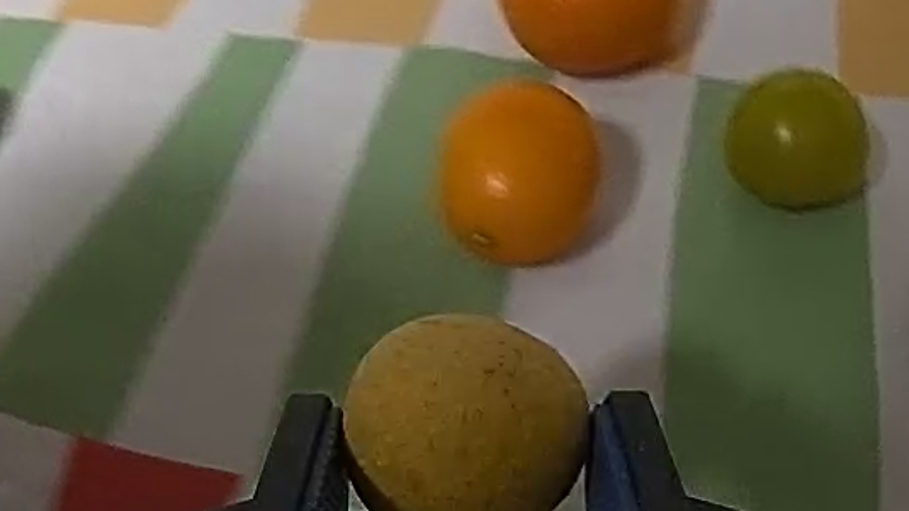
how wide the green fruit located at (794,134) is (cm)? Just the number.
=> 2.9
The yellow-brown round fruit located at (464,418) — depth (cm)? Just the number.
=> 11.0
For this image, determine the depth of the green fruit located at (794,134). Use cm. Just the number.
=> 19.7
